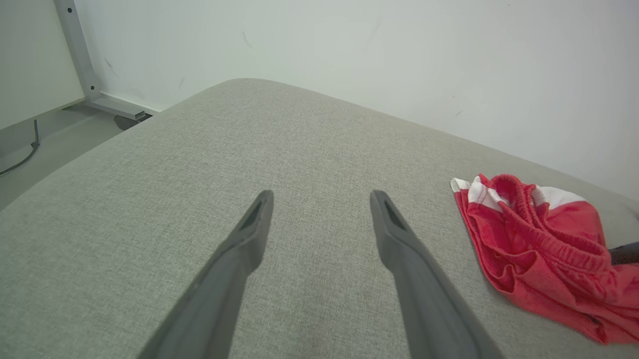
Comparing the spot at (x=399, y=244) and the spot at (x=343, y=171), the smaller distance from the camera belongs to the spot at (x=399, y=244).
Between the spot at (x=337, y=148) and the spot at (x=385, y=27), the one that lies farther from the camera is the spot at (x=385, y=27).
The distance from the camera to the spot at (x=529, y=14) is 44.9 centimetres.
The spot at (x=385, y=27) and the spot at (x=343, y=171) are 42.8 centimetres apart.
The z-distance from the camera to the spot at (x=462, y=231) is 22.1 centimetres.
